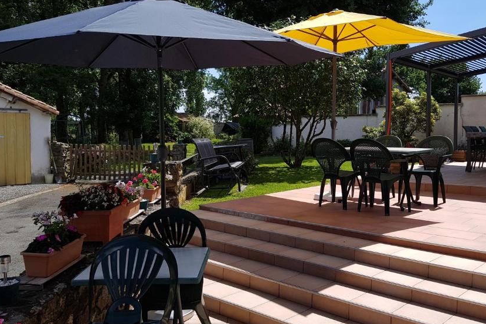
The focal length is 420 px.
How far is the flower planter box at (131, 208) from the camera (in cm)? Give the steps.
Edges: (139, 199), (123, 219)
True span ≈ 25.6 cm
Span in pixels = √((139 − 123)² + (219 − 199)²) = 26 px
Depth = focal length × true span / span in pixels = 420 × 25.6 / 26 = 413.5 cm
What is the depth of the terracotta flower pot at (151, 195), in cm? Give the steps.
Edges: (142, 194), (160, 194)
True span ≈ 26.8 cm
Span in pixels = 160 − 142 = 18 px
Depth = focal length × true span / span in pixels = 420 × 26.8 / 18 = 625.3 cm
